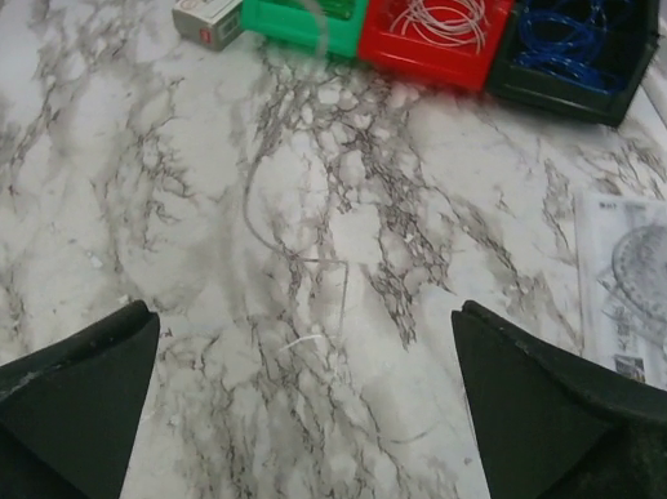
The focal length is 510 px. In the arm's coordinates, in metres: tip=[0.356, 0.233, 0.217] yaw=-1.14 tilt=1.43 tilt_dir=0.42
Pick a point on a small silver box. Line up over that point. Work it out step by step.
Small silver box: at (205, 16)
Spot straight below the gripper: (314, 450)
Gap right in the picture ≈ -0.108 m
Gap up in the picture ≈ 0.397 m
Picture right, in the arm's axes = (cos(yaw), sin(yaw)) = (cos(-1.14), sin(-1.14)) = (0.418, -0.909)
Picture up, in the arm's axes = (-sin(yaw), cos(yaw)) = (0.909, 0.418)
Move = gap right × picture right + gap up × picture up = -0.108 × (0.418, -0.909) + 0.397 × (0.909, 0.418) = (0.316, 0.264) m
Goal = tip + move = (0.356, 0.233) + (0.316, 0.264) = (0.672, 0.497) m
Distance to move = √(0.316² + 0.264²) = 0.412 m
Lined up to begin with (within 0.02 m)? 0.412 ≥ 0.02, so no
